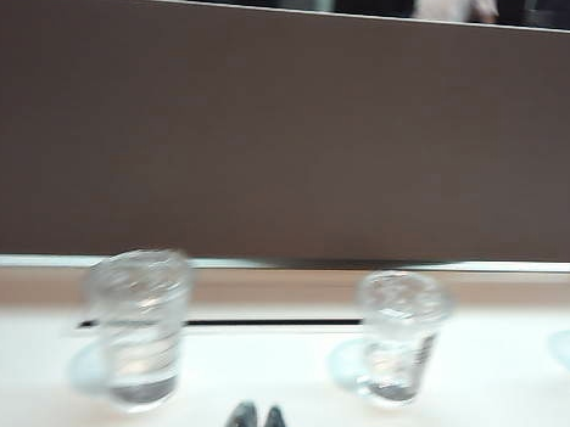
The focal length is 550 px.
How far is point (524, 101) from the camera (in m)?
0.704
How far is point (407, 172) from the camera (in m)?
0.727
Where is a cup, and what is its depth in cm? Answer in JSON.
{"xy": [138, 291], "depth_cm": 47.5}
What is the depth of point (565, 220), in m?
0.783
